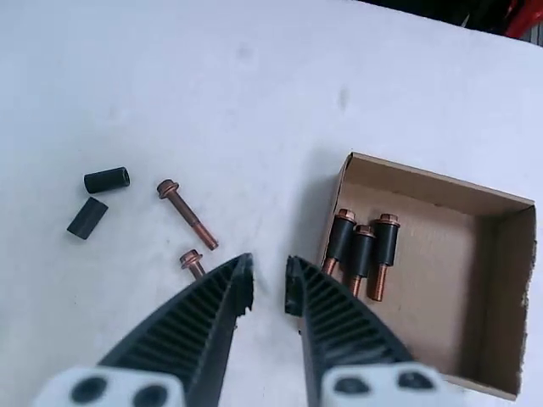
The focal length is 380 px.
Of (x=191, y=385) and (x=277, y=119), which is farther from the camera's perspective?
(x=277, y=119)

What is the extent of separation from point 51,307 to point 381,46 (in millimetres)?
393

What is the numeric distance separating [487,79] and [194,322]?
0.41m

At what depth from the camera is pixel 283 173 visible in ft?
1.17

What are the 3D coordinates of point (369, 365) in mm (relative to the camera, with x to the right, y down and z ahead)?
(19, 34, 82)

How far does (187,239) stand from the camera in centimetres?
33.6

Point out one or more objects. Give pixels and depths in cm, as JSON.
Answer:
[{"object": "cardboard box", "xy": [425, 183], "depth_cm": 32.5}]

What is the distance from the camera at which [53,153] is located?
0.35 metres

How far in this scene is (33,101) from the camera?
1.190ft

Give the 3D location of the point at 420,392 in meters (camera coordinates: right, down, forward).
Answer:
(0.027, 0.036, 0.073)

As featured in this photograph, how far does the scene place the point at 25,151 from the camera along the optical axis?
0.35m

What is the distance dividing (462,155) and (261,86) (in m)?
0.21

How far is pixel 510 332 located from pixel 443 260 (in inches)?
2.92

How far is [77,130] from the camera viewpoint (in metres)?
0.36

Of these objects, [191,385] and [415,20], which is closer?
[191,385]

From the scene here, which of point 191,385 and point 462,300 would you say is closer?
point 191,385

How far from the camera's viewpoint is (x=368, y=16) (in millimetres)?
406

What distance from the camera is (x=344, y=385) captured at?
7.5cm
